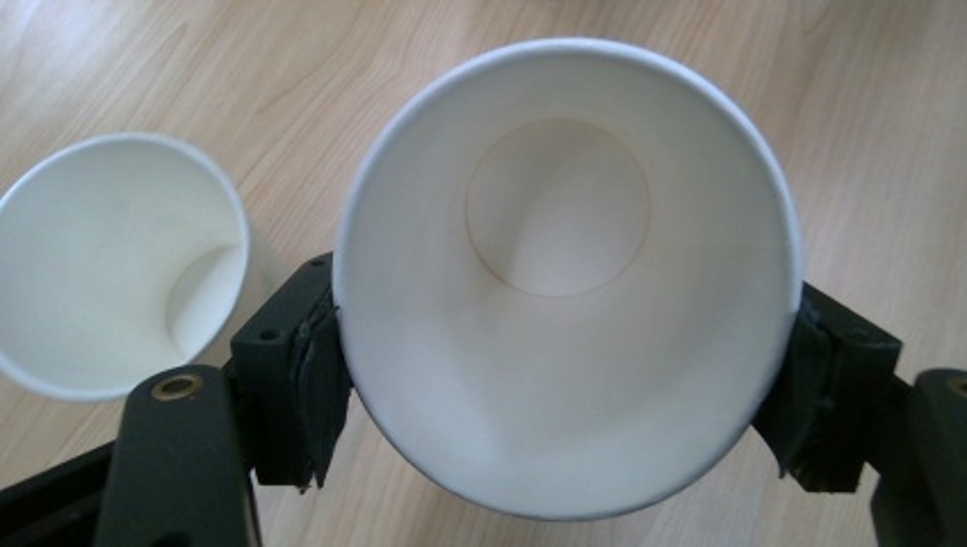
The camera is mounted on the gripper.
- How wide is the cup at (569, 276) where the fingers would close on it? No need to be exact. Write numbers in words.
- Seven centimetres.
